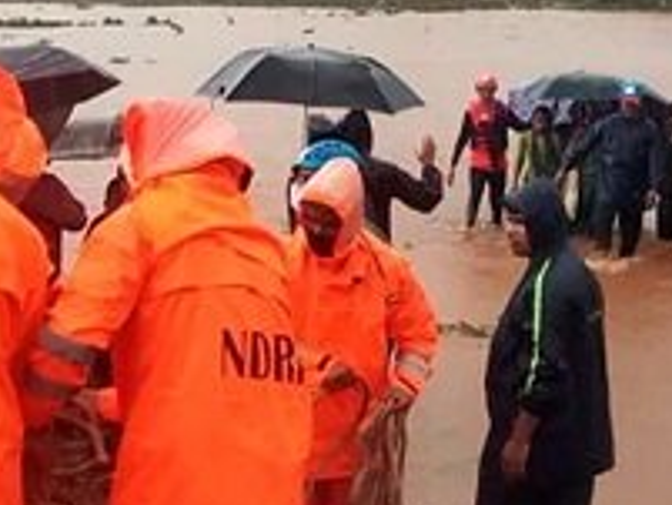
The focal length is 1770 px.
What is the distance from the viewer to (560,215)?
512 centimetres

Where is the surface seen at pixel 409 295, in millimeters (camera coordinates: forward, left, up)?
(4864, -202, -119)

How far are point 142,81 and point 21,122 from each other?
87.4 ft

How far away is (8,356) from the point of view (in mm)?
3320

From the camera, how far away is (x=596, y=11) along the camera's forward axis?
178ft

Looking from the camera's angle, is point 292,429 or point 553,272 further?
point 553,272

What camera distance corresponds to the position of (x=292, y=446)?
144 inches

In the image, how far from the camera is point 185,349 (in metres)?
3.54

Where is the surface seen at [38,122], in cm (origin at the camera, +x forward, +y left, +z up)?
(460, 78, 34)

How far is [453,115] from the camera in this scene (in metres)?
25.7

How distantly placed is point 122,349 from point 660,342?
759 cm

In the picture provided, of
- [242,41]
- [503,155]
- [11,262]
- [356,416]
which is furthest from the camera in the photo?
[242,41]

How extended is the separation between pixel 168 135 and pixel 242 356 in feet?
1.68

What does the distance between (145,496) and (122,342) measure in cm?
33

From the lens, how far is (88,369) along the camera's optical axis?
3.46m

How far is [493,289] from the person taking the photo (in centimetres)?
1268

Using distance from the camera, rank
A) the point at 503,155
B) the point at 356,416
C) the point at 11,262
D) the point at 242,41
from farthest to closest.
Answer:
the point at 242,41, the point at 503,155, the point at 356,416, the point at 11,262

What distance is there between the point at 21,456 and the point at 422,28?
4170 centimetres

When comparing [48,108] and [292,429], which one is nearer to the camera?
[292,429]

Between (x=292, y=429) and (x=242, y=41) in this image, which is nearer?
(x=292, y=429)

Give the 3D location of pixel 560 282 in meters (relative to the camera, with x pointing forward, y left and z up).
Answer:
(5.02, -0.63, -0.09)

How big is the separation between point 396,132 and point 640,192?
10.3m

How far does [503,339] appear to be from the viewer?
16.7ft
